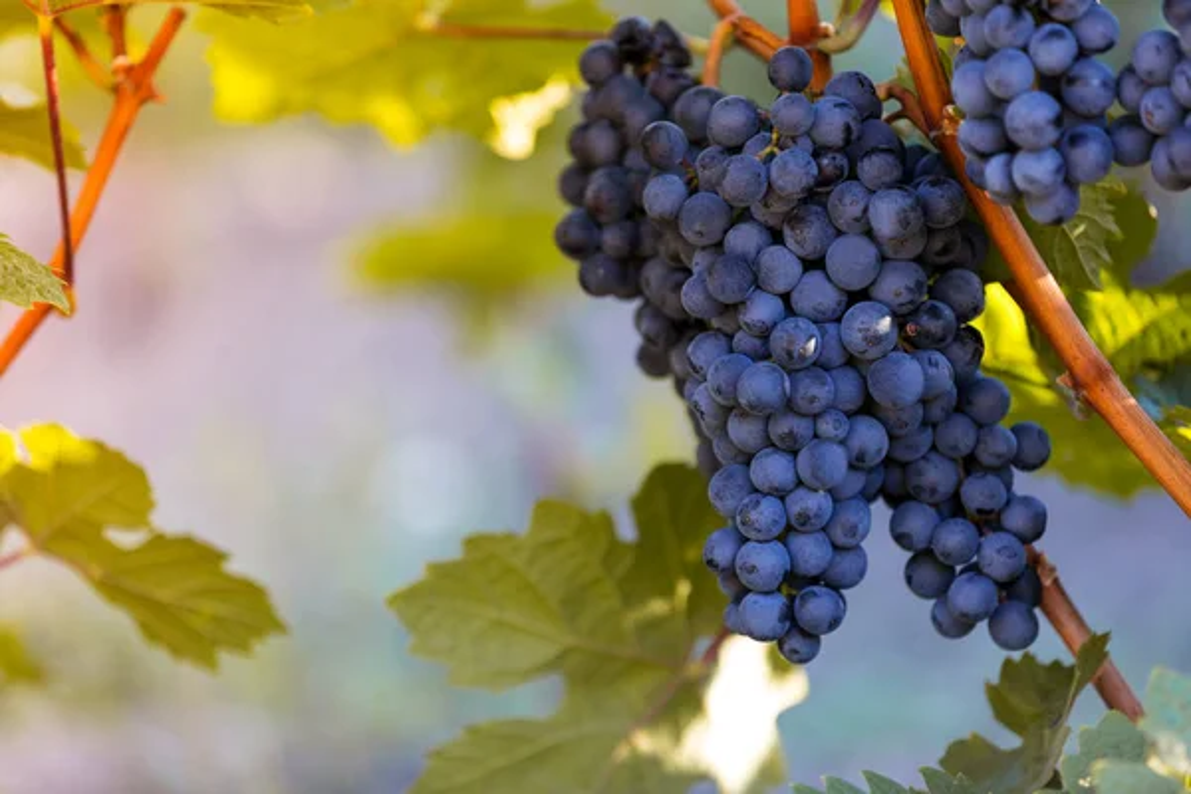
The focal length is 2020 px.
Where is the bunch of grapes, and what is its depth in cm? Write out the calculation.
Pixel: (814, 342)
Opposite edges: (654, 26), (963, 634)
Span in pixels = sqrt((963 - 654)^2 + (634 - 26)^2) = 682 px
Physical span ≈ 18.0 cm
Depth = focal length * physical span / span in pixels = 2020 * 18.0 / 682 = 53.3 cm
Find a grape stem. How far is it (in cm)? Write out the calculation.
Pixel: (56, 143)
Opposite edges: (44, 16), (68, 282)
Span in pixels = sqrt((68 - 44)^2 + (282 - 16)^2) = 267 px
Physical span ≈ 8.1 cm
Depth = focal length * physical span / span in pixels = 2020 * 8.1 / 267 = 61.3 cm
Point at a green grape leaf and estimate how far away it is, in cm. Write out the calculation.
Pixel: (177, 594)
Opposite edges: (58, 542), (282, 632)
Span in pixels = sqrt((282 - 58)^2 + (632 - 542)^2) = 241 px
Physical span ≈ 8.1 cm
Depth = focal length * physical span / span in pixels = 2020 * 8.1 / 241 = 67.9 cm
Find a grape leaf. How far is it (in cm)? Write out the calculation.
Pixel: (564, 594)
Opposite edges: (413, 642), (711, 523)
Span in pixels = sqrt((711 - 413)^2 + (642 - 523)^2) = 321 px
Physical span ≈ 10.7 cm
Depth = focal length * physical span / span in pixels = 2020 * 10.7 / 321 = 67.3 cm
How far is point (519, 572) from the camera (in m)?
0.67
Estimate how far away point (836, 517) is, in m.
0.54
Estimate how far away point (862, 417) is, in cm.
53.6
